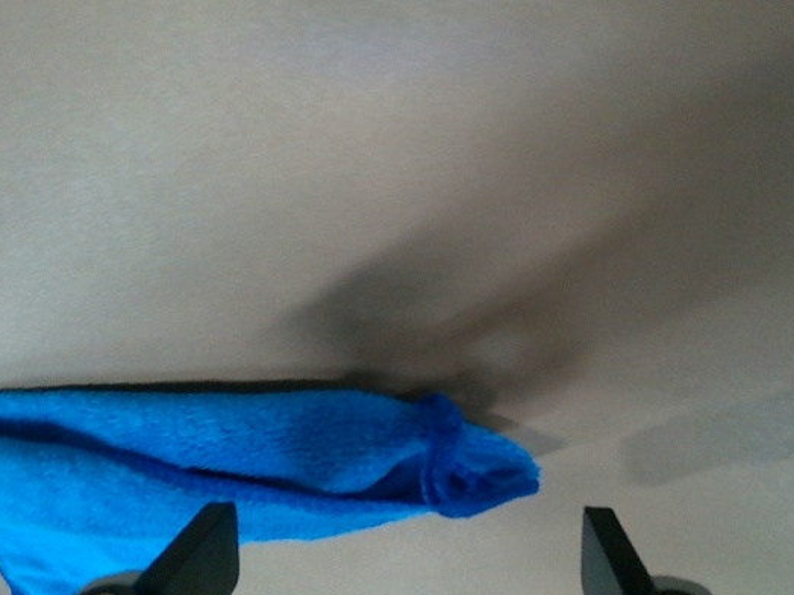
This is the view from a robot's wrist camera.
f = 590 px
Operator: Going 4.5 cm along the direction the fingers point: short of the towel at x=84, y=477 still? (Y/N)
Robot: N
Operator: left or right for the towel at x=84, y=477
Robot: left
